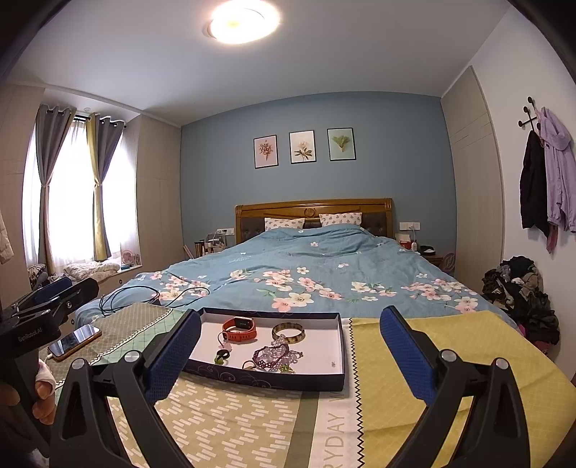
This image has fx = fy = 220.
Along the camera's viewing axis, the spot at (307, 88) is 211.0 centimetres out.
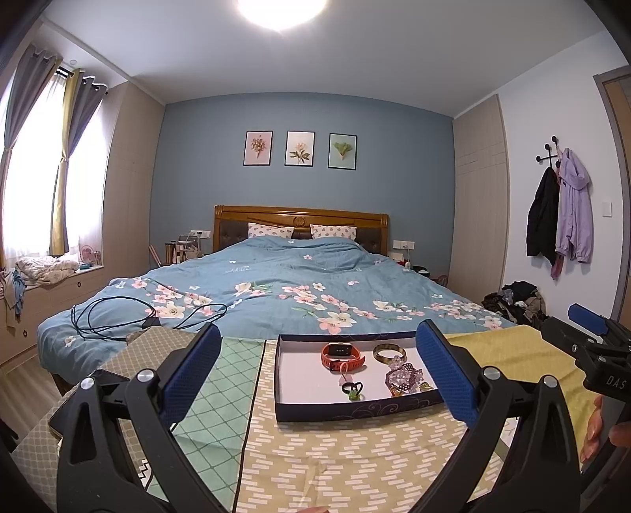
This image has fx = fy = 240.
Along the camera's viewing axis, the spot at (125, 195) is 191.7 centimetres out.
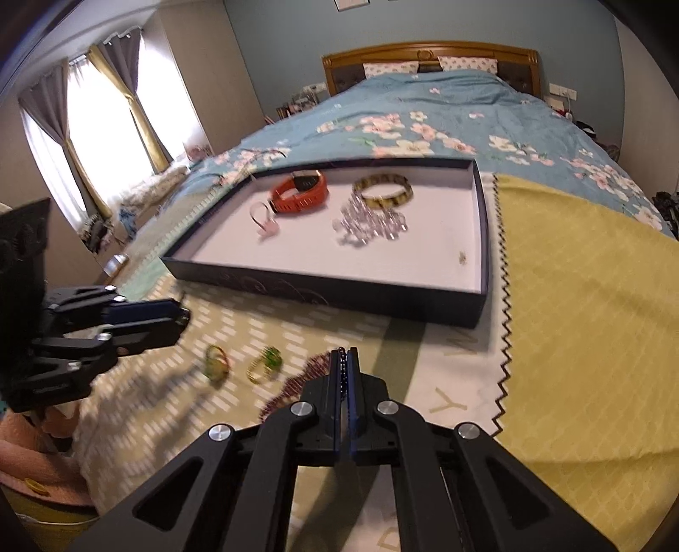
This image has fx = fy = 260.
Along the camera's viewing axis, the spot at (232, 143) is 218.6 centimetres out.
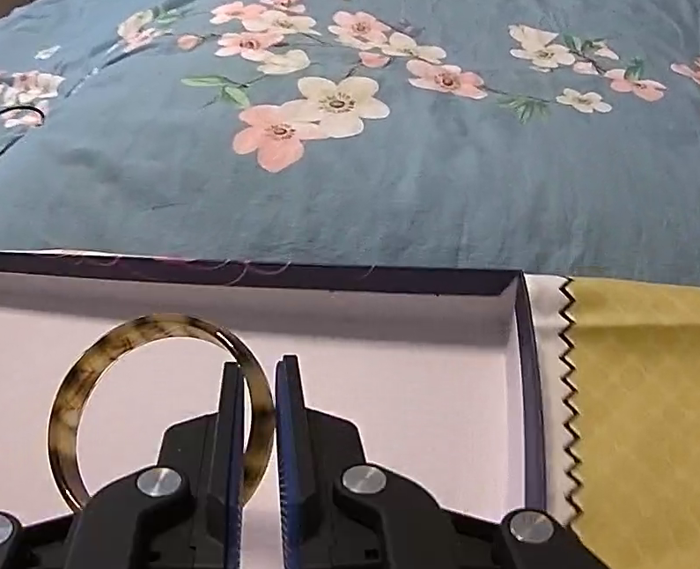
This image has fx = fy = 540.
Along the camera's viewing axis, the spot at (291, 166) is 41.4 centimetres out.
